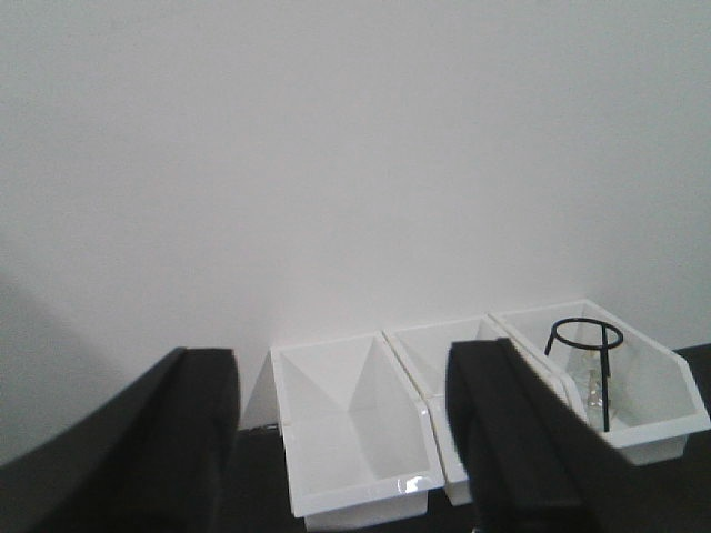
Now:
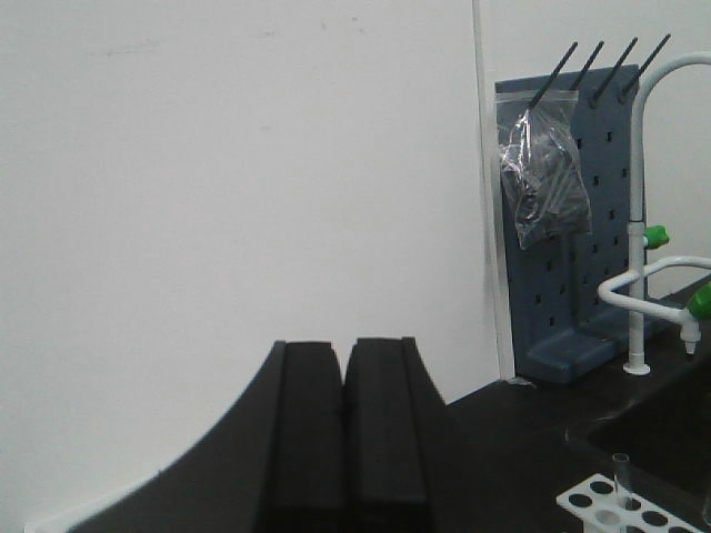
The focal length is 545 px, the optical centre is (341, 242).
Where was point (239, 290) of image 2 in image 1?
[481, 173]
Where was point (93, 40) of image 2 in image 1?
out of view
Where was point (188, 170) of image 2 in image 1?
[455, 36]
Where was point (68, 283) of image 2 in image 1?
[331, 136]
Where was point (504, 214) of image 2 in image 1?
out of view
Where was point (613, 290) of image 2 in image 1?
out of view
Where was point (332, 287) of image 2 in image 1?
[578, 188]
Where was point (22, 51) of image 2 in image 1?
out of view
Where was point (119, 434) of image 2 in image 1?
[351, 288]
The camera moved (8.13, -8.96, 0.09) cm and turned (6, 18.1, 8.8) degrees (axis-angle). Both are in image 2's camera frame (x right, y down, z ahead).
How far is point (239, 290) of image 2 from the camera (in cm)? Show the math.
Match in image 1: (481, 173)
Lens distortion: small
Corrected for the turn = (481, 173) rotated by (-6, -18.1, -8.8) degrees = (299, 225)
Disparity in y = 225 - 290 = -65 px
Pixels from centre = 225 - 242 = -17 px
Depth = (focal length × move down - pixels from centre × move ahead) / disparity = (545 × (-8.96) - (-17) × 0.09) / (-65) = (-4883.2 - (-1.53)) / (-65) = -4881.67 / (-65) = 75.1 cm
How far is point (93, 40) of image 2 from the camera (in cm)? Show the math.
Match in image 1: out of view, so can't triangulate
Depth ≈ 61.9 cm
